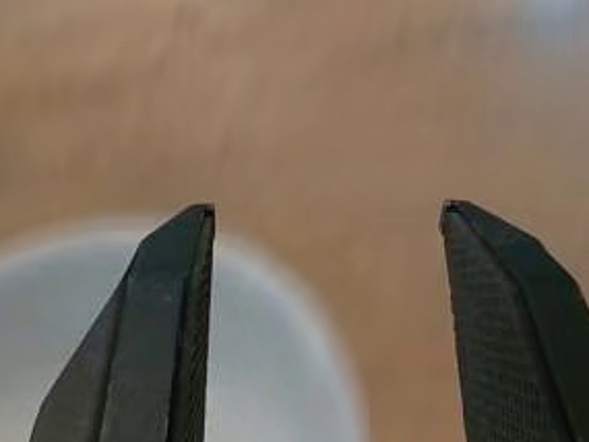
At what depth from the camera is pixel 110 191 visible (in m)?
0.295

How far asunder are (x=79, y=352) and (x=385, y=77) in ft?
0.740

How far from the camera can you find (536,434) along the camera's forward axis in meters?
0.077

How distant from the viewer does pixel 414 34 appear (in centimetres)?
30.7

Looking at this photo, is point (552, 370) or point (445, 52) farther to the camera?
point (445, 52)

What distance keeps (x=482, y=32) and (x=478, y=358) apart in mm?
218

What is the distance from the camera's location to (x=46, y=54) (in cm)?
40.4

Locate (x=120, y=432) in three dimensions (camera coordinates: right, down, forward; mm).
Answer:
(-14, 17, 70)

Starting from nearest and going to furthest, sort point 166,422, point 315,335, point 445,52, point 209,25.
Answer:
point 166,422 → point 315,335 → point 445,52 → point 209,25

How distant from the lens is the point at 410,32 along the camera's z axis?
309 mm

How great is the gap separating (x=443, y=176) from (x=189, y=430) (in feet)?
0.589

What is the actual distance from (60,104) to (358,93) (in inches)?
5.57

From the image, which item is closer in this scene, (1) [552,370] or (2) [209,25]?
(1) [552,370]

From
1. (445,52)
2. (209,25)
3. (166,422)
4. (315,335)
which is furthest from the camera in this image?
(209,25)

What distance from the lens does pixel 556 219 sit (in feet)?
0.727

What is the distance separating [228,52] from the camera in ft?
1.127

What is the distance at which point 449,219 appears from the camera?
106 mm

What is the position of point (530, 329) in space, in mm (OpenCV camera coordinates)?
(22, 10, 82)

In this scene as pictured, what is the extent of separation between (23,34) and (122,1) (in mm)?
59

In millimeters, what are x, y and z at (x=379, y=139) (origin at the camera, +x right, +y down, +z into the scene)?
(27, -26, 269)

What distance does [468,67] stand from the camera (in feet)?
0.927

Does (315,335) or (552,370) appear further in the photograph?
(315,335)
